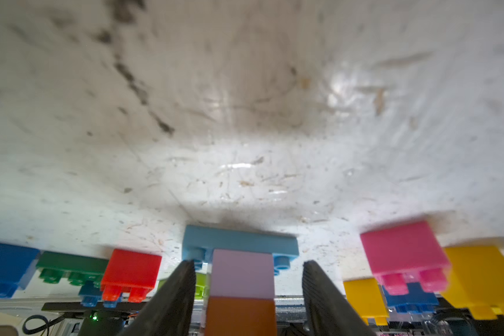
What translation, sideways and vertical only, points the jaws at the lilac brick near (242, 272)? In mm, please.
3 mm to the left, 0 mm down

how far forward along the gripper's axis is the long light blue brick near (239, 239) relative to the finger tips
In mm, please.
12 mm

Find the depth of the brown brick near (240, 316). In mm, please.
86 mm

left/right distance from the fingertips to the long light blue brick near (239, 239)
In mm, please.
5 mm to the left

teleop check: sideways distance from claw to the brown brick near (240, 316)? In mm, please.
4 mm to the left

